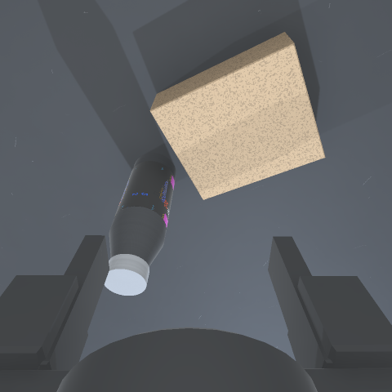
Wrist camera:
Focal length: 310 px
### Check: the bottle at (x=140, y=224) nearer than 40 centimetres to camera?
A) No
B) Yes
B)

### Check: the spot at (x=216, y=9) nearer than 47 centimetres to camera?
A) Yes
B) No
A)

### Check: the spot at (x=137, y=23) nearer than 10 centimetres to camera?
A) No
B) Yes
A)

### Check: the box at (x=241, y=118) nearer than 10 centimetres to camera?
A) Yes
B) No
B)

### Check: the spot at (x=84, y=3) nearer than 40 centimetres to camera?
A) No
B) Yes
B)

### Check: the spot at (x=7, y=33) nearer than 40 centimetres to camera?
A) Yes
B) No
A)

